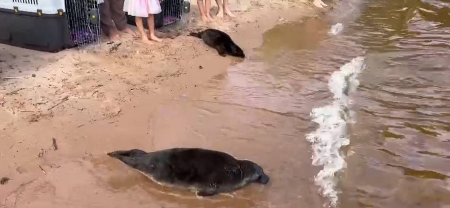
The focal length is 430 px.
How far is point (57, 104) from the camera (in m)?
4.457
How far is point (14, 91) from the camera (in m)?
4.484
